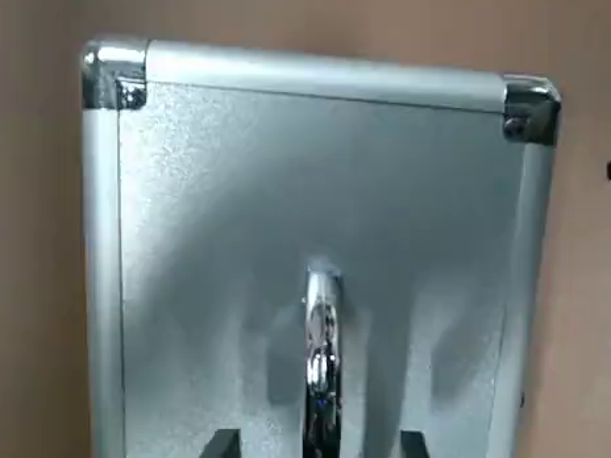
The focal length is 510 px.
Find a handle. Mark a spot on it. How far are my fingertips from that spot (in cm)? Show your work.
Where the fingertips would meet: at (321, 454), depth ≈ 15.6 cm
Handle: at (321, 400), depth ≈ 14.2 cm
Ahead = object depth − fingertip depth = 14.2 − 15.6 = -1.4 cm
Right of the fingertips ≈ 0.1 cm
Down from the fingertips ≈ -2.0 cm
Total distance = √(ahead² + right² + down²) = √((-1.4)² + 0.1² + (-2.0)²) = 2.4 cm
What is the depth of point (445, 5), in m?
0.305
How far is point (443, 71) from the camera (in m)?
0.154
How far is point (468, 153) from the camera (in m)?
0.157
